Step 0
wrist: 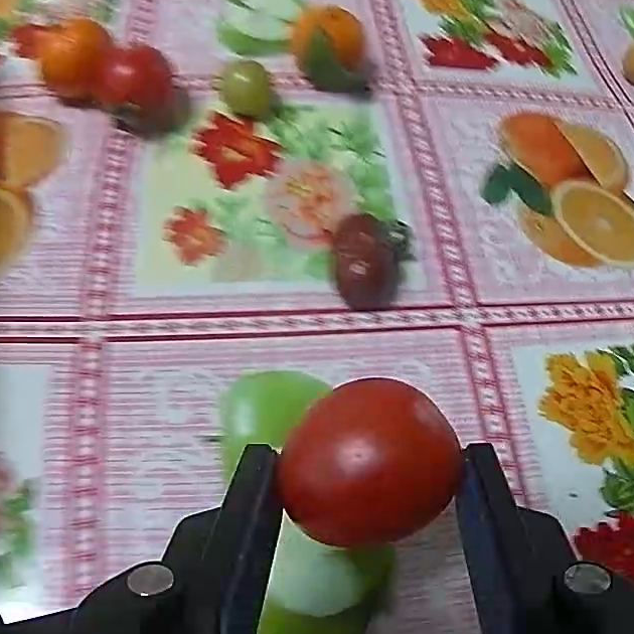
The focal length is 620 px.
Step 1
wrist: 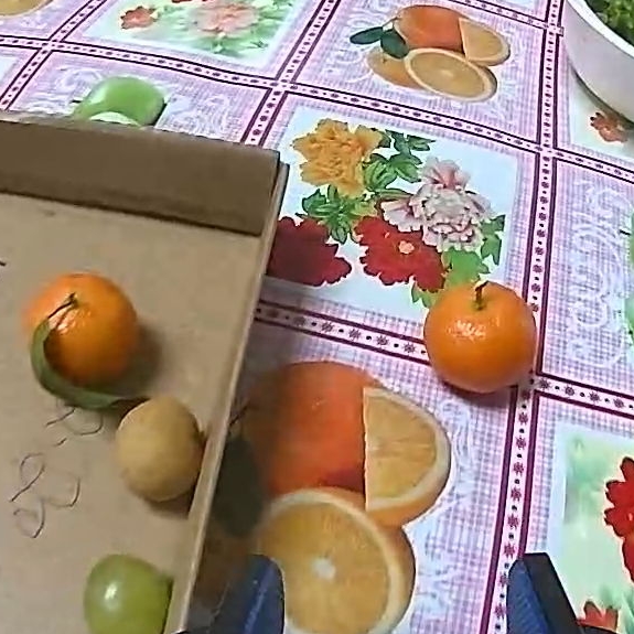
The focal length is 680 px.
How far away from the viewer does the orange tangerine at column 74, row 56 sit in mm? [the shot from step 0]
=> 215 mm.
